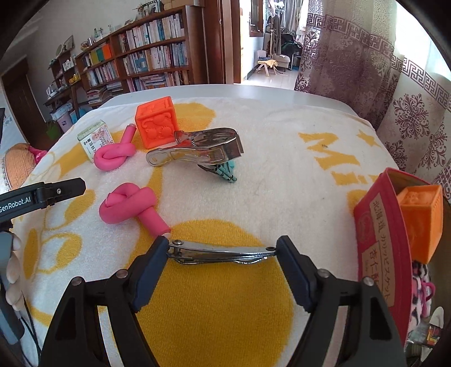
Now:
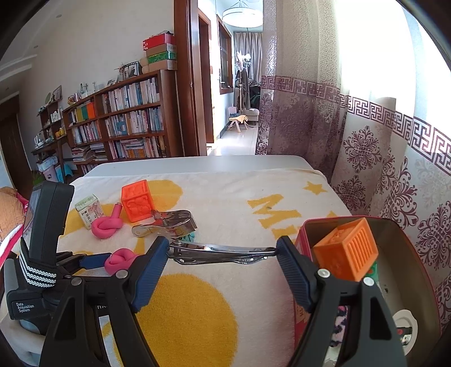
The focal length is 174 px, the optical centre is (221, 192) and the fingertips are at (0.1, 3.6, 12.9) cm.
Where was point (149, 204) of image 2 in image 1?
[172, 124]
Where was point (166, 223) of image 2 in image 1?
[195, 146]
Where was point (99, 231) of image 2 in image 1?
[104, 162]
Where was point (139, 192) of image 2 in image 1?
[160, 109]
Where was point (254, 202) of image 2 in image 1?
[307, 136]
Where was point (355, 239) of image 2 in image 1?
[435, 207]
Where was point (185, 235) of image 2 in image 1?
[223, 163]
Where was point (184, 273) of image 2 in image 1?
[219, 218]
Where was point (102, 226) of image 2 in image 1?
[108, 155]
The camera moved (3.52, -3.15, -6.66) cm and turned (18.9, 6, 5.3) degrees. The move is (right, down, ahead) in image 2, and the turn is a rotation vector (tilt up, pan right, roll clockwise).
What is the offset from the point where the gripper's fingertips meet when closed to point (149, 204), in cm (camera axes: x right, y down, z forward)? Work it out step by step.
In image 1: (172, 124)
Lens distortion: too large to triangulate
Estimated depth ~ 28.6 cm
Right of the camera ~ -12.8 cm
Down from the camera ~ 2.1 cm
Offset = (right, down, depth) - fingertips = (-12.8, 2.1, 28.6) - (0.1, 3.6, 12.9) = (-12.9, -1.5, 15.7) cm
Between the fingers? no
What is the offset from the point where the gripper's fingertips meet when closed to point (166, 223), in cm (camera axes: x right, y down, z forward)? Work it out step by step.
In image 1: (195, 146)
Lens distortion: too large to triangulate
Estimated depth ~ 22.3 cm
Right of the camera ~ -7.5 cm
Down from the camera ~ 4.2 cm
Offset = (right, down, depth) - fingertips = (-7.5, 4.2, 22.3) - (0.1, 3.6, 12.9) = (-7.6, 0.6, 9.4) cm
Between the fingers? no
